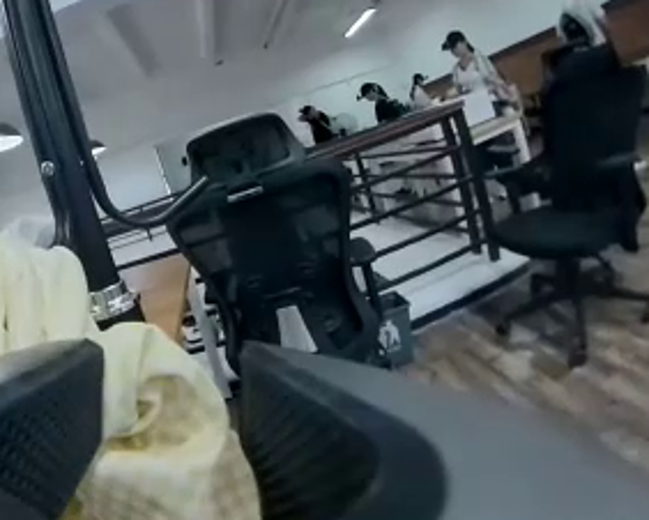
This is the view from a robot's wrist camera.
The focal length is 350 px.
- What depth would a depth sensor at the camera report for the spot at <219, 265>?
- 0.99 m
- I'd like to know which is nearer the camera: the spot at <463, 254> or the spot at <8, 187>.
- the spot at <463, 254>
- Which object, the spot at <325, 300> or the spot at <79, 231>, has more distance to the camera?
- the spot at <325, 300>
